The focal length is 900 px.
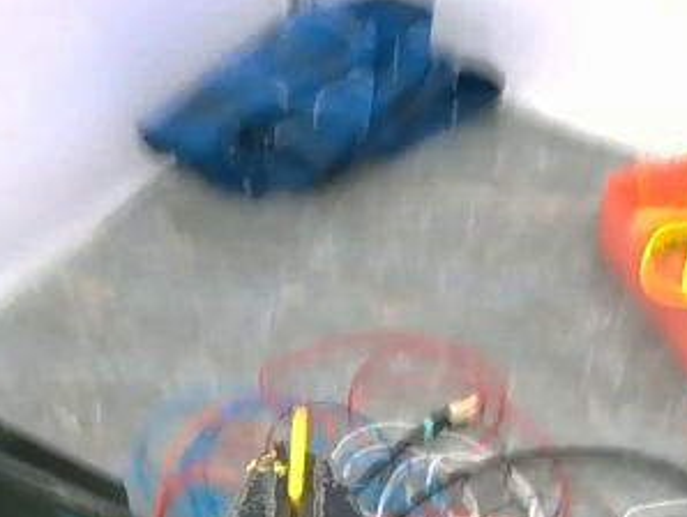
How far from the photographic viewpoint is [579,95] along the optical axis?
0.831m

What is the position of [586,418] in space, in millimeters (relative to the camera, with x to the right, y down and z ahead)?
(160, 106, 591)

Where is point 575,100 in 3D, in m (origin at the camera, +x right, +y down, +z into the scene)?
(0.207, -0.140, 0.835)

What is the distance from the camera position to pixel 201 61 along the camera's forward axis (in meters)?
0.897

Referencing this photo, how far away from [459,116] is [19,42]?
0.378 m

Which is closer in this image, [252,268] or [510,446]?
[510,446]

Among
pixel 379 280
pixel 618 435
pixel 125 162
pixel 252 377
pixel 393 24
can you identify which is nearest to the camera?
pixel 618 435

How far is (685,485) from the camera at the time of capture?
1.797ft

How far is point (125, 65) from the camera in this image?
0.828 meters

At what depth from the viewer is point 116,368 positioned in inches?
26.01

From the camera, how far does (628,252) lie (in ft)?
2.137

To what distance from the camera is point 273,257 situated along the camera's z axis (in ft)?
2.395

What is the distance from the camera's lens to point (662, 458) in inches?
22.20

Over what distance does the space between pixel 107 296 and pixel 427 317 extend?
0.256m

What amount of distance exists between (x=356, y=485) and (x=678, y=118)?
17.18 inches

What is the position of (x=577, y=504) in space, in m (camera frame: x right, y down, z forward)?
(0.143, 0.151, 0.544)

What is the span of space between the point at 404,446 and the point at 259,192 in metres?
0.291

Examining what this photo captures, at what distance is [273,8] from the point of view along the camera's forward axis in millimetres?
950

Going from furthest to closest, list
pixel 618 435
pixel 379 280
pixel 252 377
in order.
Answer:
pixel 379 280, pixel 252 377, pixel 618 435

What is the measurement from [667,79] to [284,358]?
0.396m

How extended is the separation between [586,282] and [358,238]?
0.181 metres

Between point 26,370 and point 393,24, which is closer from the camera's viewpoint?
point 26,370

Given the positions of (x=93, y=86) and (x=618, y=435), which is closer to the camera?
(x=618, y=435)
